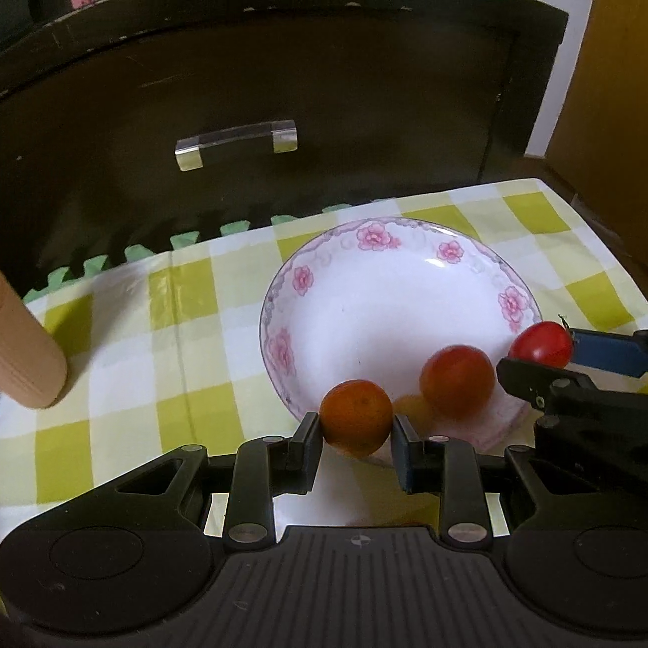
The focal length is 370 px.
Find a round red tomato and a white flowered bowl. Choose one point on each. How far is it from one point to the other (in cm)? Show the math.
Round red tomato: pixel (457, 382), depth ≈ 19.3 cm
White flowered bowl: pixel (391, 294), depth ≈ 26.2 cm
Difference across the image ≈ 6.1 cm
Depth difference = 26.2 − 19.3 = 6.9 cm
Distance = √(difference across the image² + depth difference²) = √(6.1² + 6.9²) = 9.2 cm
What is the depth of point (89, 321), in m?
0.239
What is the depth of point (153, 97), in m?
0.187
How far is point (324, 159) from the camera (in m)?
0.277
